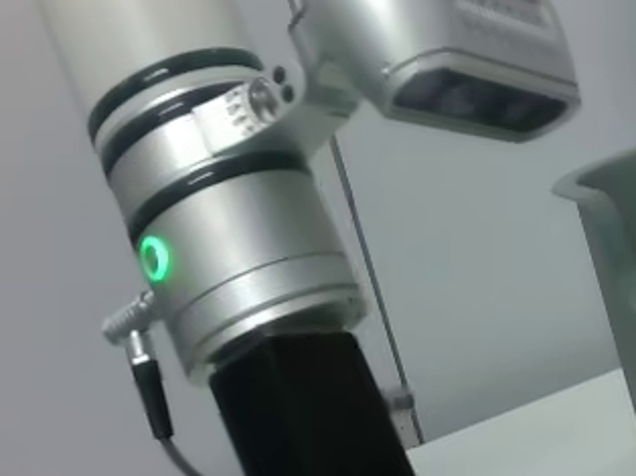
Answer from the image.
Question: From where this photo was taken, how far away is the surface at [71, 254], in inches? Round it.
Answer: 33 inches

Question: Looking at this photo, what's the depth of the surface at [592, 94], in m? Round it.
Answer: 0.86 metres

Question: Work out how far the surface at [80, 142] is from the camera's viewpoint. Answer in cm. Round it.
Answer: 82 centimetres

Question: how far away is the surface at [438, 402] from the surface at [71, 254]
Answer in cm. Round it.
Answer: 28 centimetres

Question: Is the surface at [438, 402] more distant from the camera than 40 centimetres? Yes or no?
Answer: yes

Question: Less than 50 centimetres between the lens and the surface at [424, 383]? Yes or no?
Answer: no

